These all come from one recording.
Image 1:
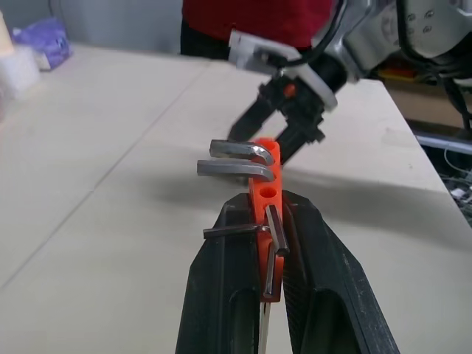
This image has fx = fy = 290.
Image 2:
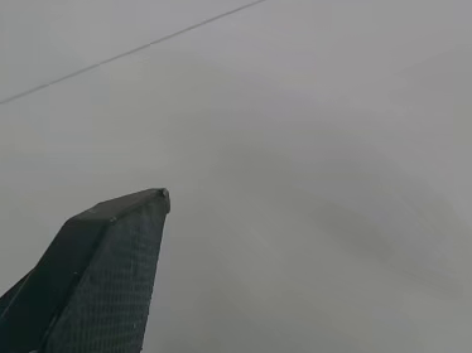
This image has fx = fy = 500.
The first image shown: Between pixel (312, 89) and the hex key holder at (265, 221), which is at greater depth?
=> Pixel (312, 89).
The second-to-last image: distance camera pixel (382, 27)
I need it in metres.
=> 0.229 metres.
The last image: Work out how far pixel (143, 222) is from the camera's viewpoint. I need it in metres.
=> 0.091 metres.
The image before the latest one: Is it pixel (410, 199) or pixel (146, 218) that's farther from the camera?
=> Pixel (410, 199).
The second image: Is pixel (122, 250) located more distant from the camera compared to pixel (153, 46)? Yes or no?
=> No.
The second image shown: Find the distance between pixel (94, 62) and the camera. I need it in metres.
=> 0.261 metres.
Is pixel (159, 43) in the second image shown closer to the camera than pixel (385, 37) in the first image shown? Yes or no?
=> No.
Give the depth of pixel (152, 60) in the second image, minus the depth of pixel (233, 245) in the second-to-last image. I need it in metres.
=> 0.198 metres.
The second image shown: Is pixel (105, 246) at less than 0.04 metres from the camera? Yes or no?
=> No.
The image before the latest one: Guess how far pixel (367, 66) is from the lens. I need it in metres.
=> 0.251 metres.
